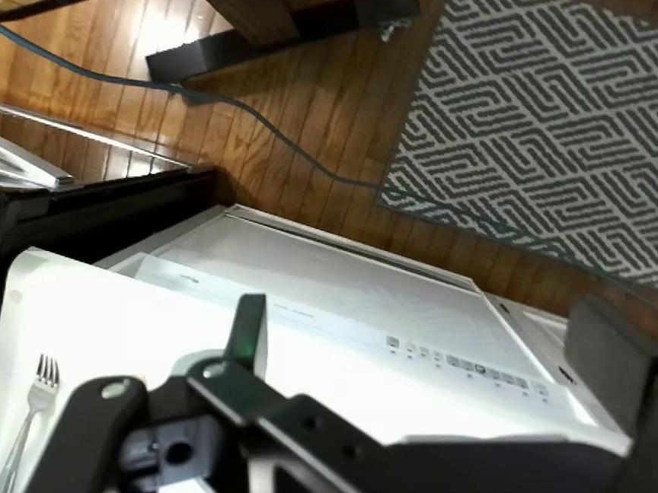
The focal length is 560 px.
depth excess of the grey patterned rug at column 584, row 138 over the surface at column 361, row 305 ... 466mm
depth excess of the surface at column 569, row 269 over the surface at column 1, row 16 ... 724mm
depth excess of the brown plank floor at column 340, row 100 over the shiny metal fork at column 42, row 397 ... 735mm
